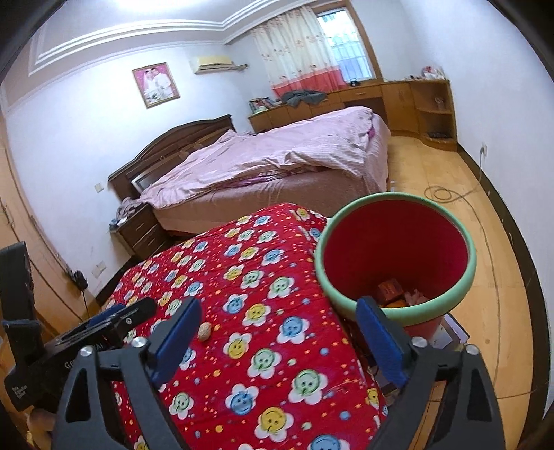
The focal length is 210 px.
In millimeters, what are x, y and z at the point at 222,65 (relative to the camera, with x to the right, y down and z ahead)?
(-915, -2898, 2540)

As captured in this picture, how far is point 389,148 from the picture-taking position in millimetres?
2086

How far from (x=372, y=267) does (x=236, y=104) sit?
12.159 feet

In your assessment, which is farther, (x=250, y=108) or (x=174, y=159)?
(x=250, y=108)

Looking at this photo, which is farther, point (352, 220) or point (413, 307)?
point (352, 220)

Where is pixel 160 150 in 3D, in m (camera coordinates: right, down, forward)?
(-1.390, -1.078, 2.087)

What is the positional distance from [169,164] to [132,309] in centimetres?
252.1

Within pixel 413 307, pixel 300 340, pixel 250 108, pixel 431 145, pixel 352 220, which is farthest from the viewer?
pixel 250 108

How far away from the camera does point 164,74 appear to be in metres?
1.901

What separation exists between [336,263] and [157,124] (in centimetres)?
272.7

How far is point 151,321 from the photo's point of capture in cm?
32.7

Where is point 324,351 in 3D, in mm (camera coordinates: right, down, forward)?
(48, 115, 196)

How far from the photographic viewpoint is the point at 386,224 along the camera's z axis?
358 millimetres

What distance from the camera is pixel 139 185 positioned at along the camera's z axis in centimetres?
186.8

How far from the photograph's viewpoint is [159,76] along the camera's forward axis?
72.68 inches

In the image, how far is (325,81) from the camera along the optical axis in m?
2.569

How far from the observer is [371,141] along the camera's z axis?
104.9cm

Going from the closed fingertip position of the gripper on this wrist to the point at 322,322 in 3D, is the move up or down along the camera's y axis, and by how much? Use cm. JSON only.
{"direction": "down", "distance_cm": 5.6}

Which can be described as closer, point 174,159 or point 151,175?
point 151,175

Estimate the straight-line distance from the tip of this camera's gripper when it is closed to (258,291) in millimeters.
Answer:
183

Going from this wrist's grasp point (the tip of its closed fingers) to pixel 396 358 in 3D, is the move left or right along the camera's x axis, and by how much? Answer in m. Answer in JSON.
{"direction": "right", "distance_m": 0.045}

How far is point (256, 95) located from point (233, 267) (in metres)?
4.055

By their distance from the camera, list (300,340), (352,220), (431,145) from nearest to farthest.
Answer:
(300,340)
(352,220)
(431,145)

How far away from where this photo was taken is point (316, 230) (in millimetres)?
524

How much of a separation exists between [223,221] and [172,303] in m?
1.025

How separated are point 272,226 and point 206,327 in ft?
0.811

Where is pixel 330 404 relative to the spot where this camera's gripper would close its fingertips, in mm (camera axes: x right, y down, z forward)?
(47, 113, 18)
